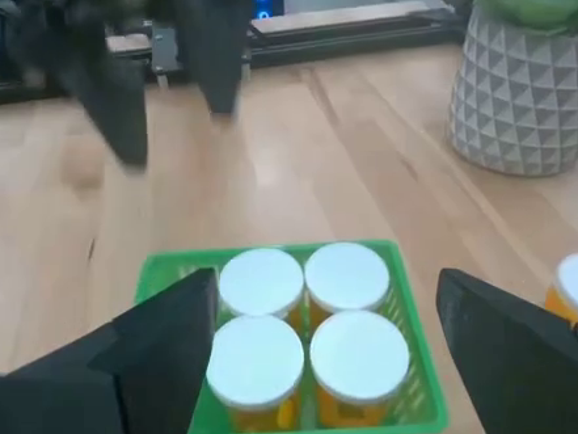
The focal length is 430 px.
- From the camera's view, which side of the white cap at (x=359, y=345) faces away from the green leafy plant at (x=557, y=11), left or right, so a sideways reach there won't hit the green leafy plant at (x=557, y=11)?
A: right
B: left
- B: left
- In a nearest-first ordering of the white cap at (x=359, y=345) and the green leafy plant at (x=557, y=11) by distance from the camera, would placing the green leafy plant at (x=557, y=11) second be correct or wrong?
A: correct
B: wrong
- A: correct
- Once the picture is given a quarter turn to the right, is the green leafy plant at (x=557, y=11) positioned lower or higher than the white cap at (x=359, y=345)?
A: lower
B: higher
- A: lower
